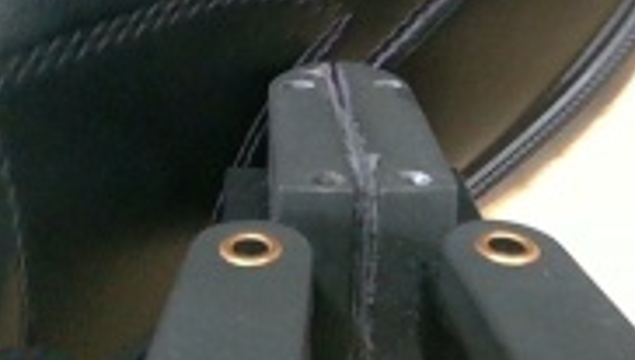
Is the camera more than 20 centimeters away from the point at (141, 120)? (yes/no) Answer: no
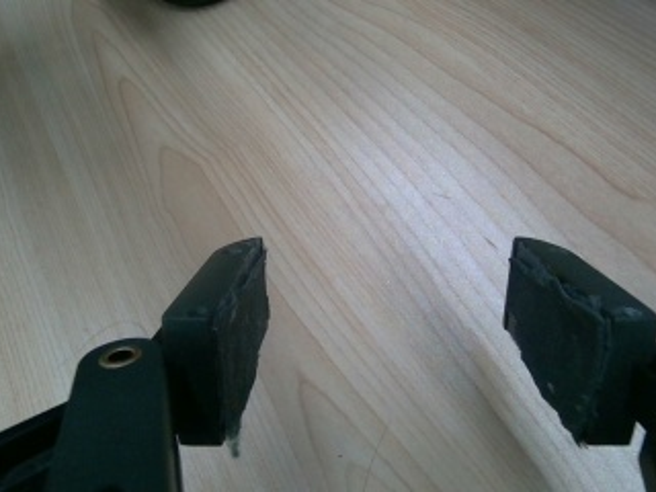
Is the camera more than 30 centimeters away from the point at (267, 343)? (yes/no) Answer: no
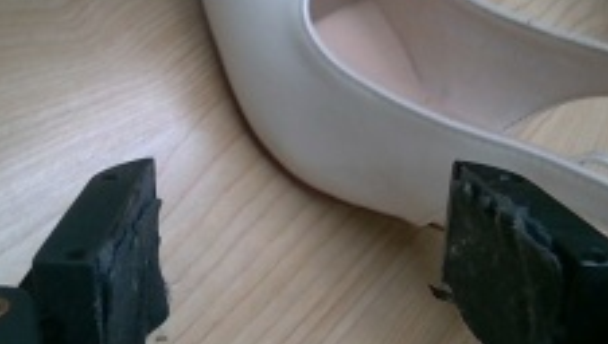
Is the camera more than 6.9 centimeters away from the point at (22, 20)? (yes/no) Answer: yes
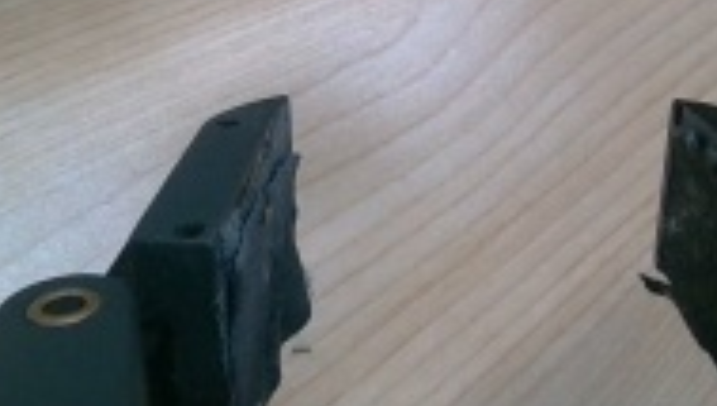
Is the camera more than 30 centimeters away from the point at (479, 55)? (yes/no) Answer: no
